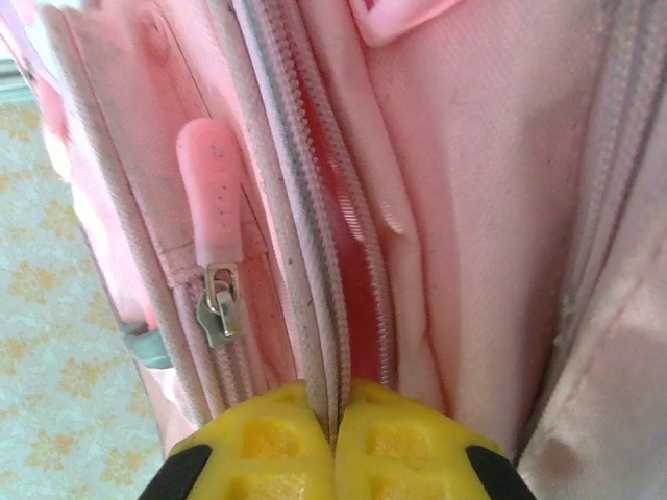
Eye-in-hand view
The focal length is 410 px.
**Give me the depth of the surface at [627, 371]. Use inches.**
About 3.0 inches.

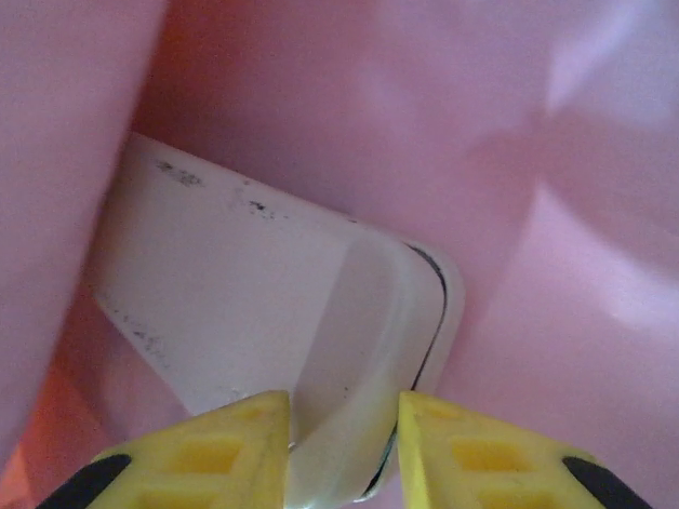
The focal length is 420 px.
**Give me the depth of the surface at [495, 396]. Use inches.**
About 4.1 inches.

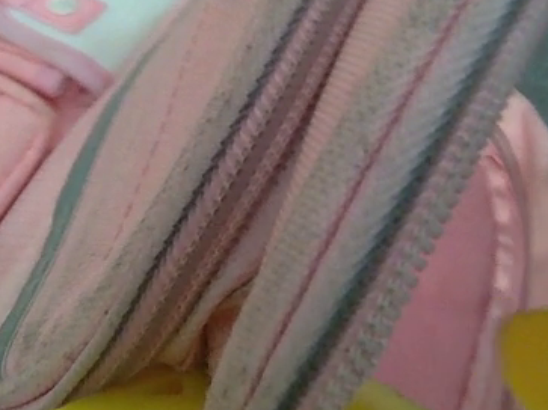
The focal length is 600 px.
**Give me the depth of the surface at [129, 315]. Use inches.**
About 3.1 inches.

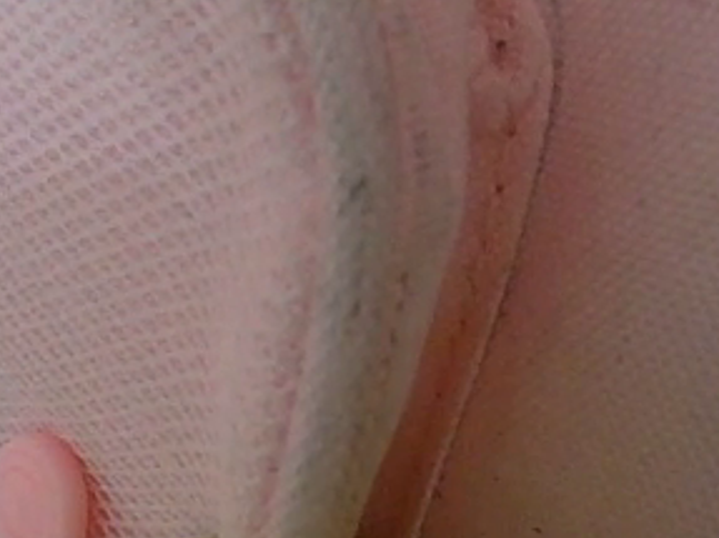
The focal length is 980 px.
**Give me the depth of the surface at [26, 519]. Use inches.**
About 4.0 inches.

